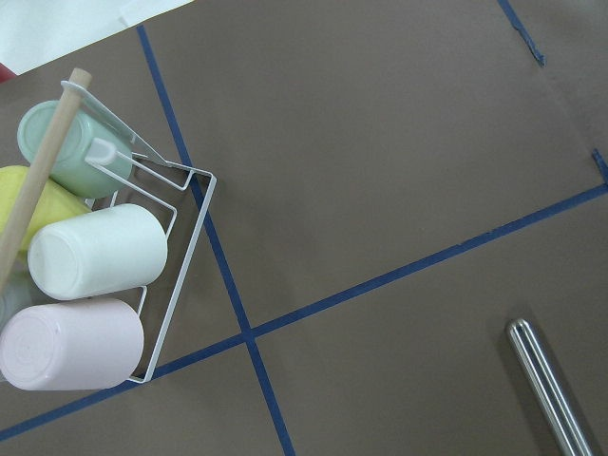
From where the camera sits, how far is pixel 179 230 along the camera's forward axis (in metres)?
0.481

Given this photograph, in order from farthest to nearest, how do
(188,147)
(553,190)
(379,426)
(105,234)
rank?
(188,147) > (553,190) > (379,426) > (105,234)

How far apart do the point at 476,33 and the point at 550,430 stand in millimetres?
416

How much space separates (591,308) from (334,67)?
0.363m

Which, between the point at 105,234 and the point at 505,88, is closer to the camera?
the point at 105,234

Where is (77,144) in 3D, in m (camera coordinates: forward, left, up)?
(0.345, 0.178, 0.067)

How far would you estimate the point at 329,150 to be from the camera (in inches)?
19.03

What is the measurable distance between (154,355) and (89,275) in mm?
159

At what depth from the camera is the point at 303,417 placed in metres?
0.428

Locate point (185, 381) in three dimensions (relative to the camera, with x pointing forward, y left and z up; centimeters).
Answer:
(44.7, 12.0, -15.3)

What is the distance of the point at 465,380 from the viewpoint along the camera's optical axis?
1.378 feet

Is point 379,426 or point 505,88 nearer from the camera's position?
point 379,426

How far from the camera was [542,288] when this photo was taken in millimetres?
431

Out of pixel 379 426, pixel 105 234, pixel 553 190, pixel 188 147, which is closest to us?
pixel 105 234

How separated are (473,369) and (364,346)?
0.344ft

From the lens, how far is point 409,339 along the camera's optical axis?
0.433 metres

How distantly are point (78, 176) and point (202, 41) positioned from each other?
253mm

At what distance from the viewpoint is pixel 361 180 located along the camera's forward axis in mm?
473

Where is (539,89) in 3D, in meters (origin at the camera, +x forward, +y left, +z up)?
(0.474, -0.252, 0.151)

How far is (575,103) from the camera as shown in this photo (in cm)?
46.7

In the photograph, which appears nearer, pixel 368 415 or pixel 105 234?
pixel 105 234

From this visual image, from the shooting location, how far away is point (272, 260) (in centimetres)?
46.4

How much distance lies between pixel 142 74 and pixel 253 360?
358 mm
